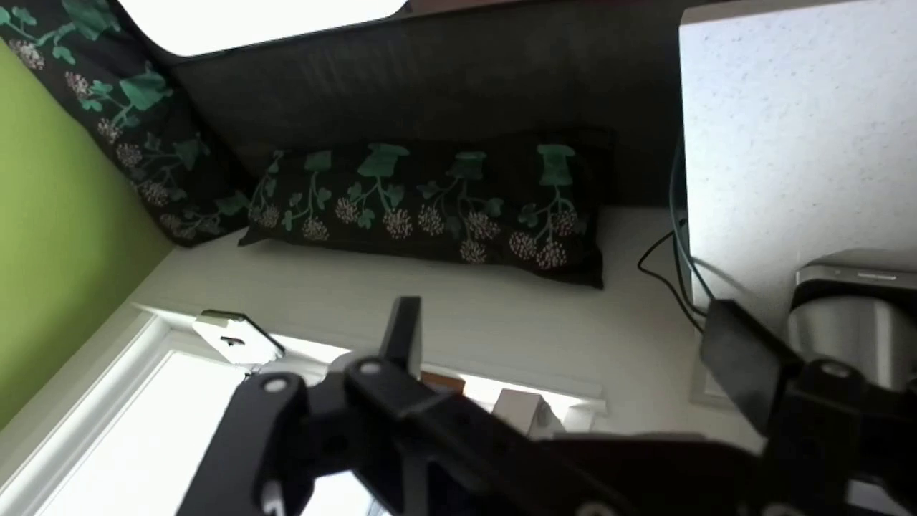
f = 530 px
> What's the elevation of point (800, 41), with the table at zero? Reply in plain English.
Its height is 0.000 m.
